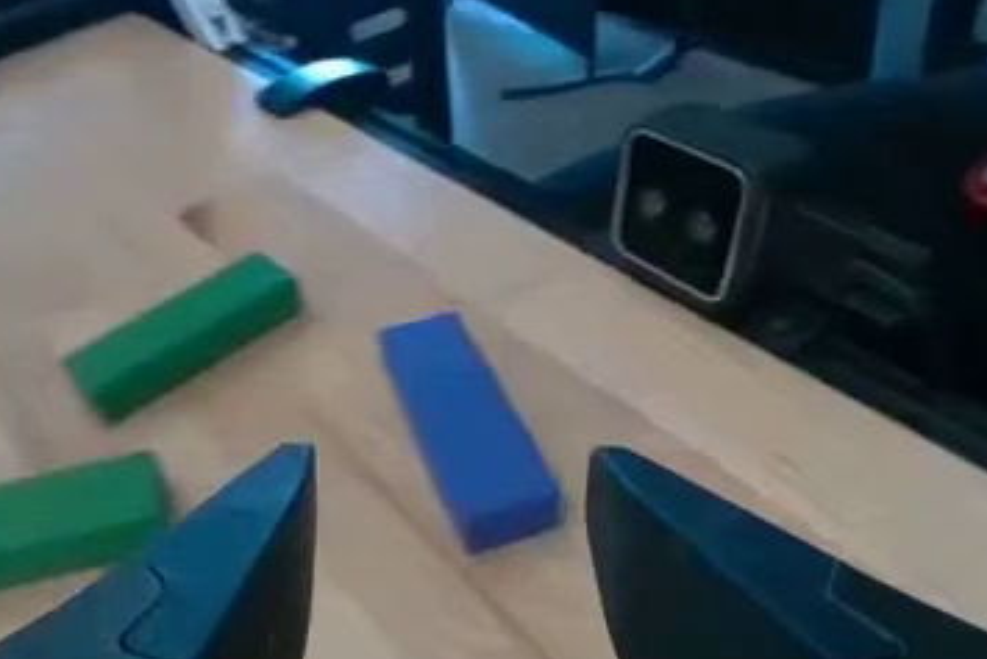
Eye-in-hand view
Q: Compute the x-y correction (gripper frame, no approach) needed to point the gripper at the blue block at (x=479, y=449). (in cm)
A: right: 1.7, down: 4.7
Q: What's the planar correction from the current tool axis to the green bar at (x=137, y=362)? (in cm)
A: left: 8.0, down: 4.2
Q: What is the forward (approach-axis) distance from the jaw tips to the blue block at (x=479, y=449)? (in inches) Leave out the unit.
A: 4.2
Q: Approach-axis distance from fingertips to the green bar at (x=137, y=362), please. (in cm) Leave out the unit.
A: 15.4
